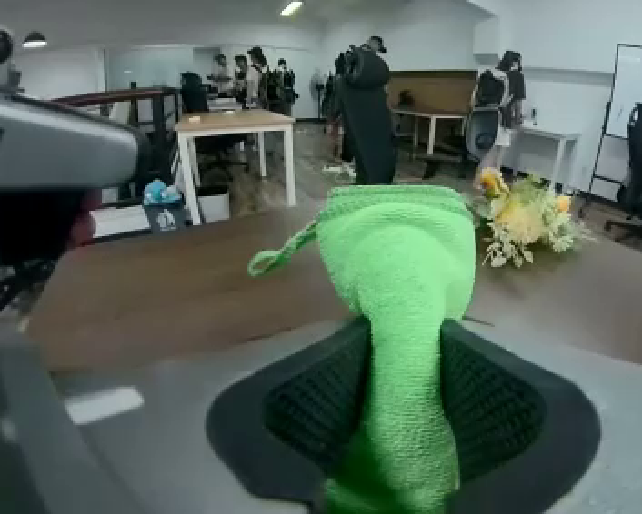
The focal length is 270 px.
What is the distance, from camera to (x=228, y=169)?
3226mm

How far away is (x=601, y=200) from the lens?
1878mm

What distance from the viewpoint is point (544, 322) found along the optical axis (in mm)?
230

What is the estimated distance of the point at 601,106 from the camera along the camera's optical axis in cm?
154.3

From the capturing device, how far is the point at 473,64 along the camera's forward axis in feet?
8.738

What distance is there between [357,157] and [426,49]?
12.755 feet

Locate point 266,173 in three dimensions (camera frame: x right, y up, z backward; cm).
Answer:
(-67.7, 96.2, -325.9)

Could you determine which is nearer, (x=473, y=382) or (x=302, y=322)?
(x=473, y=382)

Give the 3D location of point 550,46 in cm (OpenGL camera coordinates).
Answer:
(239.7, 224.2, -168.7)

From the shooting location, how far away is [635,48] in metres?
0.837

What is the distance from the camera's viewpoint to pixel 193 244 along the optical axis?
419 millimetres

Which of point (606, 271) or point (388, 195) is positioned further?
point (606, 271)

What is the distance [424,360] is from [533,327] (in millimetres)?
226

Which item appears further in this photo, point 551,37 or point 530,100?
point 530,100

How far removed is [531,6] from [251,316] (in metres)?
3.890

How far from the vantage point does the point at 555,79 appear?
1854 mm

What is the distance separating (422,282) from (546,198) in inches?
13.50

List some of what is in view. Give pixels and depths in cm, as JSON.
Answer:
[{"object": "bright green microfibre cloth", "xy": [393, 260], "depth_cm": 10.0}]
